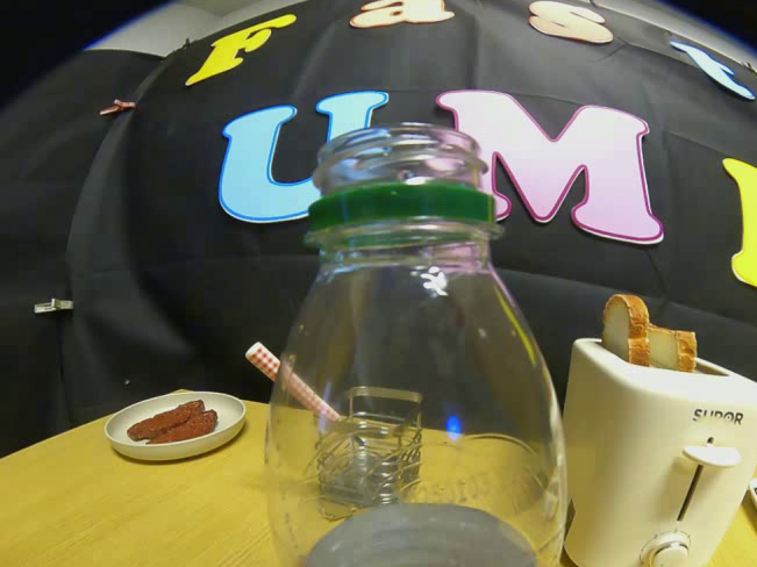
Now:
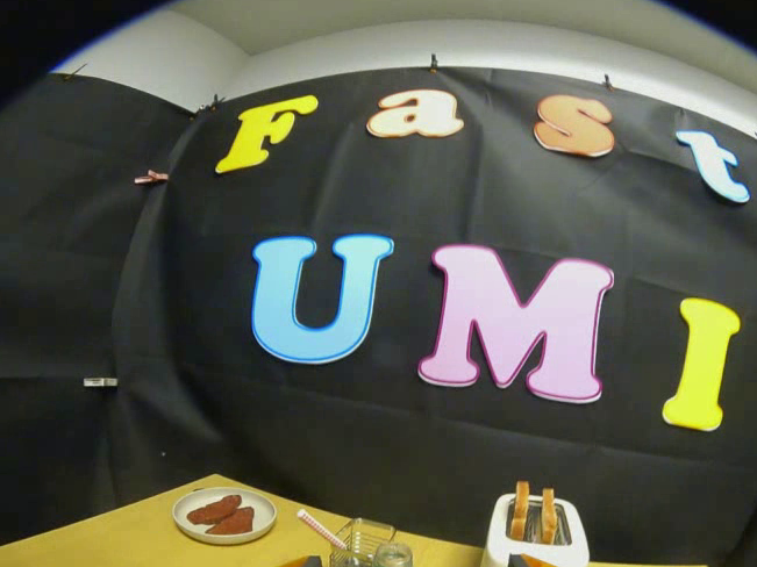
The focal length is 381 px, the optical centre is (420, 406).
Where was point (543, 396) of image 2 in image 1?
[596, 234]
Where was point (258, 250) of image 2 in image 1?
[229, 127]
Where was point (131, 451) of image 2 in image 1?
[91, 383]
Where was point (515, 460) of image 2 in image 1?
[572, 317]
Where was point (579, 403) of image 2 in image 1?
[640, 245]
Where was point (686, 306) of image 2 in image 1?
[729, 164]
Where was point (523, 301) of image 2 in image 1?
[552, 136]
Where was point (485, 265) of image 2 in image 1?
[501, 106]
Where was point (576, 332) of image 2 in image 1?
[620, 169]
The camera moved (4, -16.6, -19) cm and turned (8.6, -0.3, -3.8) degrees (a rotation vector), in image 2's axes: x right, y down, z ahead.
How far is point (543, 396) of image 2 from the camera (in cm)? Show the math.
Match in image 1: (596, 234)
Lens distortion: too large to triangulate
Depth by eye ≈ 67.6 cm
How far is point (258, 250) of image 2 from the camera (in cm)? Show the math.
Match in image 1: (229, 127)
Lens distortion: too large to triangulate
Depth by eye ≈ 77.2 cm
